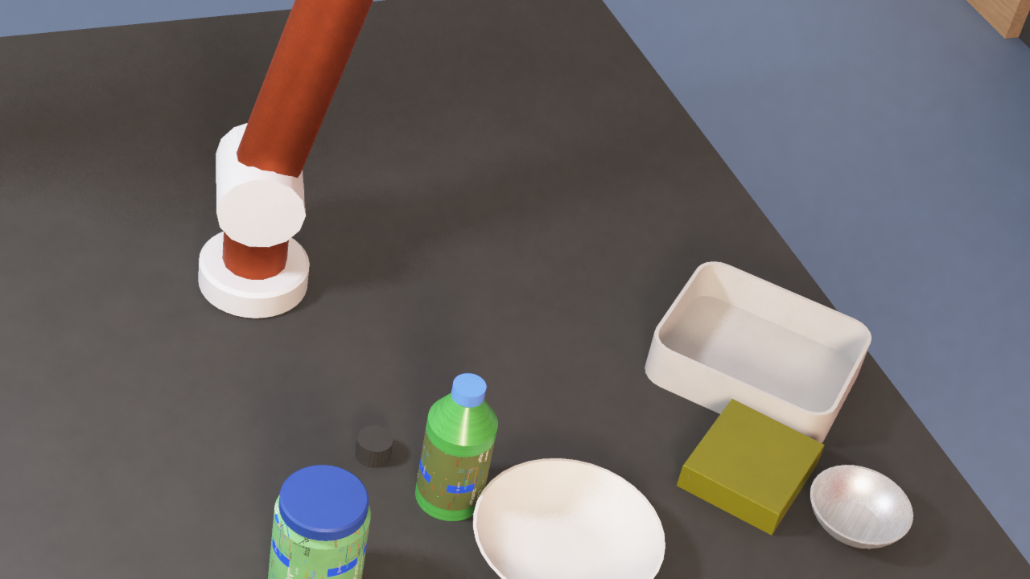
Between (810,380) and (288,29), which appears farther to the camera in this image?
(810,380)

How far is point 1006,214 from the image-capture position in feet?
10.62

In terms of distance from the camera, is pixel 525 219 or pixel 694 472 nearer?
pixel 694 472

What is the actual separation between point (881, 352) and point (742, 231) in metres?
0.92

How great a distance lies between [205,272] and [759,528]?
614 millimetres

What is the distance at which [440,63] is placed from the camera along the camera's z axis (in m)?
2.22

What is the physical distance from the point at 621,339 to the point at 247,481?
446 millimetres

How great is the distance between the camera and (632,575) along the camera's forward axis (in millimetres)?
1627

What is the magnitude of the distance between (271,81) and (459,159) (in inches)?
17.09

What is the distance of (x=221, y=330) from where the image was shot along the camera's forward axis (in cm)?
180.4

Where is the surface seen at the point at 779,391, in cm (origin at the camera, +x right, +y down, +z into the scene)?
(27.6, 10.6, 185.9)

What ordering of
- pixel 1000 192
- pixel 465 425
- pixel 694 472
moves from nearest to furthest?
pixel 465 425 → pixel 694 472 → pixel 1000 192

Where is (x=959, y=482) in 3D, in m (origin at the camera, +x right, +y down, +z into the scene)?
(0.451, 0.195, 1.803)

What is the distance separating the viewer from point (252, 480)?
166.2cm

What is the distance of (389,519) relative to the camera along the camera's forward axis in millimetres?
1652

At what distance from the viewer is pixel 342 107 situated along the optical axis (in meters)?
2.12

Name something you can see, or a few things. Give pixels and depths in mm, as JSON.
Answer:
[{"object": "tray", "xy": [757, 350], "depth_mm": 1902}, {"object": "bowl", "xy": [860, 507], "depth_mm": 1750}]

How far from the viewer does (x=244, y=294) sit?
1801mm
